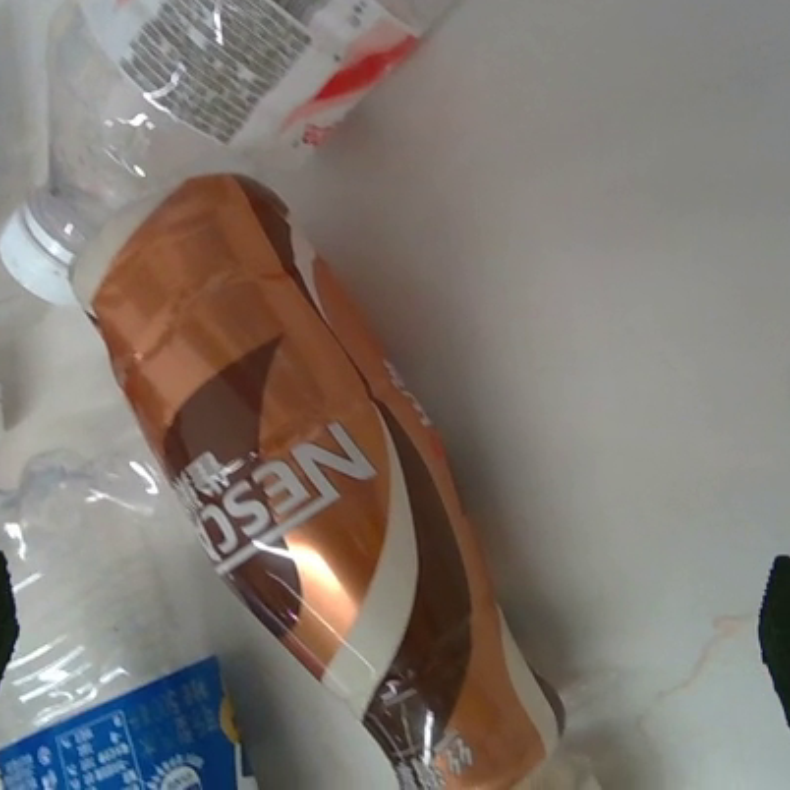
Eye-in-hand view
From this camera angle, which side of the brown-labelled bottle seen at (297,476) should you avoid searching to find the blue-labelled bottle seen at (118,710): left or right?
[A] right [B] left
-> [A]
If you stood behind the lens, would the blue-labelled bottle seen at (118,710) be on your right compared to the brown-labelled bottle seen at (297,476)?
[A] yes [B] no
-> [B]
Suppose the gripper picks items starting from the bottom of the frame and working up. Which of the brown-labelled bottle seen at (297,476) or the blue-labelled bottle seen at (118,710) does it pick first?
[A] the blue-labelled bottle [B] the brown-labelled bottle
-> [A]
